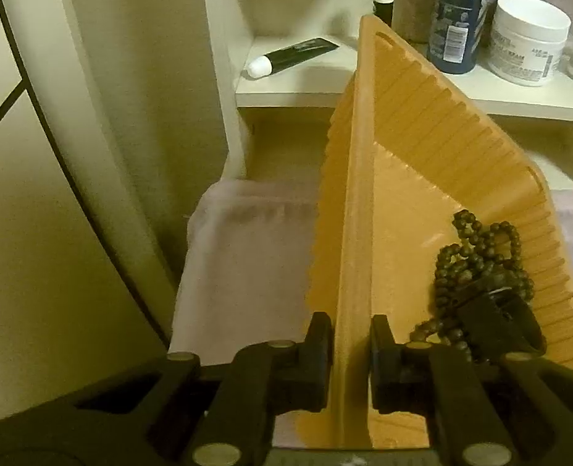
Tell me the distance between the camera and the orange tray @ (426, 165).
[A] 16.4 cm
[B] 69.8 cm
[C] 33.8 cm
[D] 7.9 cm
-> C
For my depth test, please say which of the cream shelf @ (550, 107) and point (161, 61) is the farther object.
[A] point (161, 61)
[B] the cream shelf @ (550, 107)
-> A
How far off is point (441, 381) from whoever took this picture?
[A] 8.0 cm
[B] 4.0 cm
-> A
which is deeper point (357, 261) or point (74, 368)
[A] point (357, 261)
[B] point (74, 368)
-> B
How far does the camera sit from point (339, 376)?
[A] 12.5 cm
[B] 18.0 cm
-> A
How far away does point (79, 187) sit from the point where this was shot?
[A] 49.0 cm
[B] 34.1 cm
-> A
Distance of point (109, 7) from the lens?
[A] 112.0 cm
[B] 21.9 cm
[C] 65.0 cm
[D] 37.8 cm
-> D
